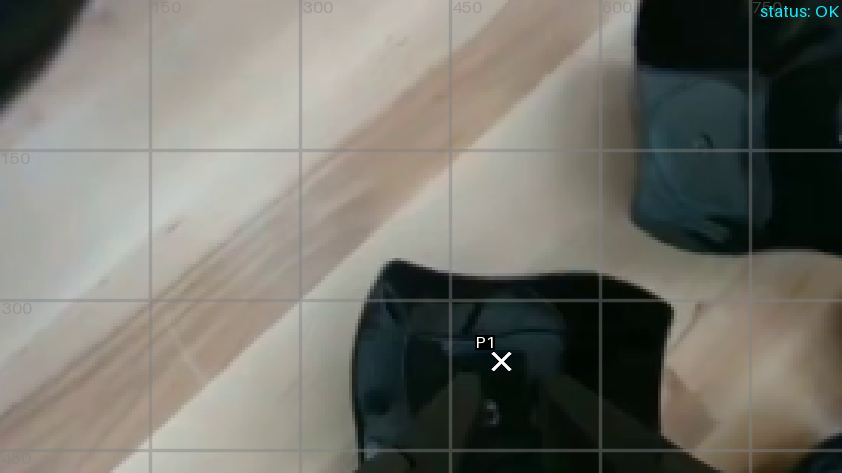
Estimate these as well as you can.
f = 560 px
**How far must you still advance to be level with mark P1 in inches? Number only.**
1.1

